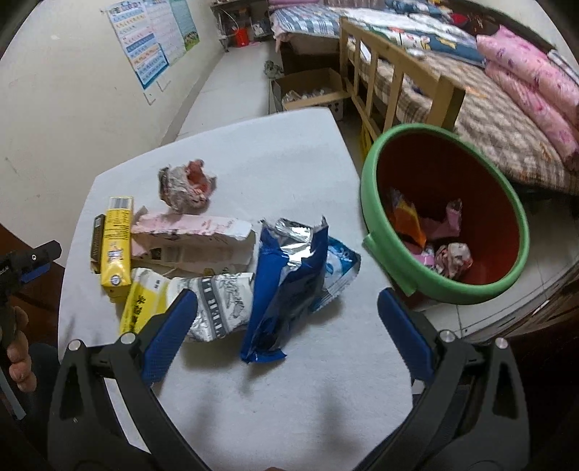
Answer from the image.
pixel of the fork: fork not found
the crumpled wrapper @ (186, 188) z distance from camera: 22.6 centimeters
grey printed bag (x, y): (221, 304)
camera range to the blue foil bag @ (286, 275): 14.6 centimeters
